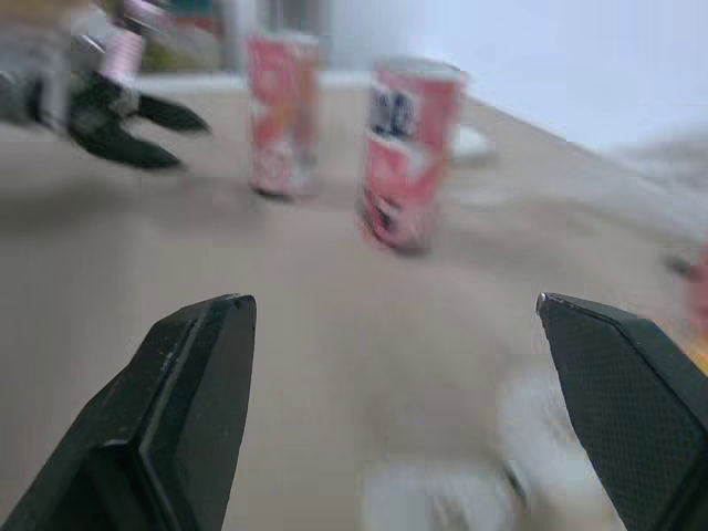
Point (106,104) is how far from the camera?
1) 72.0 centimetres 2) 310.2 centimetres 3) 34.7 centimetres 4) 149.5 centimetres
3)
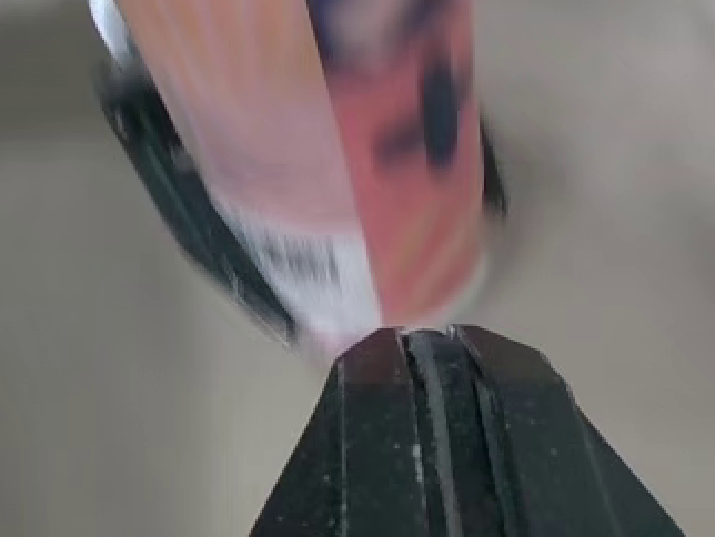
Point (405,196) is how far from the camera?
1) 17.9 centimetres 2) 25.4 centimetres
1)
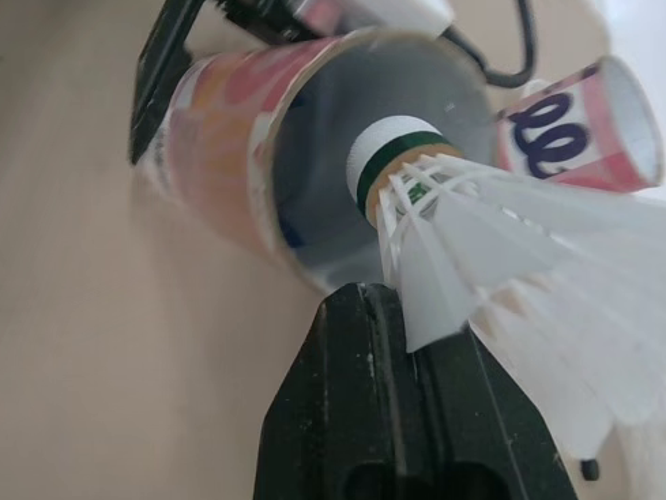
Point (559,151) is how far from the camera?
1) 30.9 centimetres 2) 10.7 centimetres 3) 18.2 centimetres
1)
